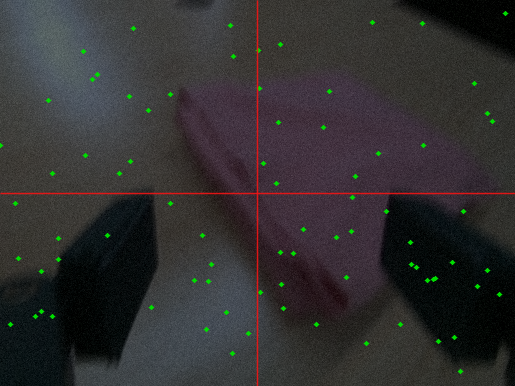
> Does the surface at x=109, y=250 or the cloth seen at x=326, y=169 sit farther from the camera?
It's the cloth seen at x=326, y=169.
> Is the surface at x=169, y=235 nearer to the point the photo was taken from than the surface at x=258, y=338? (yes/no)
no
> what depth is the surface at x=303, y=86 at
10.7 inches from the camera.
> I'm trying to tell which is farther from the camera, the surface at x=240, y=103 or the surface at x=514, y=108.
Probably the surface at x=514, y=108.
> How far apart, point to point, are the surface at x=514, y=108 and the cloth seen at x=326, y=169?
I get 9.5 inches.
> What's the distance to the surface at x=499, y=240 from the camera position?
Estimated at 8.8 inches.
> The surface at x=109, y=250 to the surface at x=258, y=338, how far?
Best guess: 4.4 inches.
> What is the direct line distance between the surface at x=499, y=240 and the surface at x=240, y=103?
It's about 7.3 inches.
